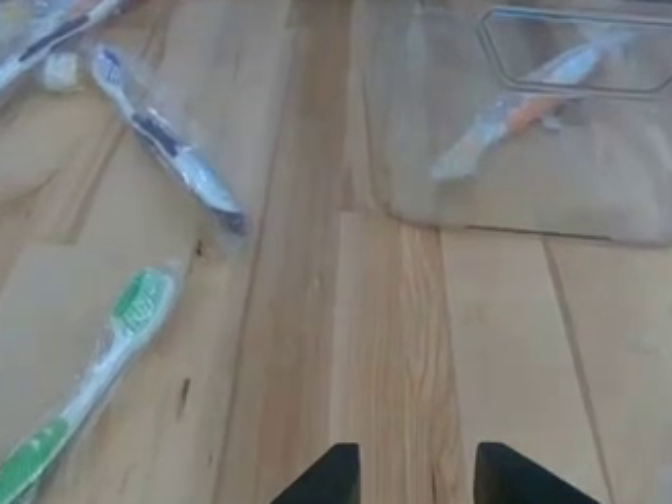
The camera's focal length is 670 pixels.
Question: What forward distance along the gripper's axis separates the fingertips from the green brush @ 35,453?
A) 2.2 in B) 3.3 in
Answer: B

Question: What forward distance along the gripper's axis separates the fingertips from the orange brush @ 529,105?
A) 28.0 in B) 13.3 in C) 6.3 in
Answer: C

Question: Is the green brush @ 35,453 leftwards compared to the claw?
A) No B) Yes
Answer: B

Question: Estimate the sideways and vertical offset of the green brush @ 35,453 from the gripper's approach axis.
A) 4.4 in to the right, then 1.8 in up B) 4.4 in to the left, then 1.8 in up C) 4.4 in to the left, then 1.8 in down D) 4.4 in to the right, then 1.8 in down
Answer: C

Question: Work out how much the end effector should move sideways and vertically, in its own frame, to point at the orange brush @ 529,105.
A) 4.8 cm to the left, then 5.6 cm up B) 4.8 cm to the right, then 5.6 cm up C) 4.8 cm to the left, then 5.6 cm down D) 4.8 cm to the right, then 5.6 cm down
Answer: B

